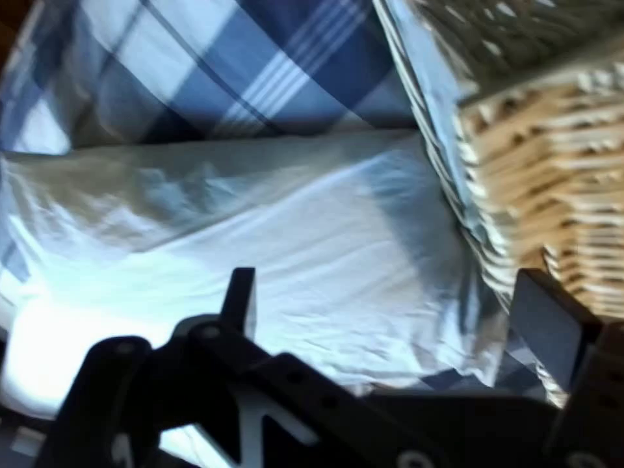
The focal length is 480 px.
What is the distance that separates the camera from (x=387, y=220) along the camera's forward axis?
557 mm

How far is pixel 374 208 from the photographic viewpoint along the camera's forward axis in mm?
555

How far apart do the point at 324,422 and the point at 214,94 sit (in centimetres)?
51.3

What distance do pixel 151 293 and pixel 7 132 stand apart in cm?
30.1

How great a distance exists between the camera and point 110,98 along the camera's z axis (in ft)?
1.87

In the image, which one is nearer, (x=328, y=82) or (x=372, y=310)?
(x=328, y=82)

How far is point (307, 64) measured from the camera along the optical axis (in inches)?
19.79

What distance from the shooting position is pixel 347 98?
0.53 metres

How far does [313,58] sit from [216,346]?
443 millimetres

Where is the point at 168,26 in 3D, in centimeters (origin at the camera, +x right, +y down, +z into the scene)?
(-15.3, -22.0, 50.2)

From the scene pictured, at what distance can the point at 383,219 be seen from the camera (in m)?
0.56

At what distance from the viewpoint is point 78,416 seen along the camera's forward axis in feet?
0.28

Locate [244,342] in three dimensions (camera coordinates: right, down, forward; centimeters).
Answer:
(-1.6, 2.5, 11.1)

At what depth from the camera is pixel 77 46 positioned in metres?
0.56

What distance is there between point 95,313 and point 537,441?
2.169ft

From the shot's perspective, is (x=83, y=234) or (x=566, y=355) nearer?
(x=566, y=355)

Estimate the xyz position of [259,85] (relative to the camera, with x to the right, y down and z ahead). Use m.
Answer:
(-0.059, -0.164, 0.524)

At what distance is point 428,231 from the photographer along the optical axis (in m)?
0.57

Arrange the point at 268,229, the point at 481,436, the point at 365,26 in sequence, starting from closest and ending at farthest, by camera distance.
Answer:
the point at 481,436
the point at 365,26
the point at 268,229

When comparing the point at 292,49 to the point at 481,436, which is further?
the point at 292,49

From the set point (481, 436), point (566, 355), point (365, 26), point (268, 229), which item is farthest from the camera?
point (268, 229)

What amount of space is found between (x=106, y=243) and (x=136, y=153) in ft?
0.38
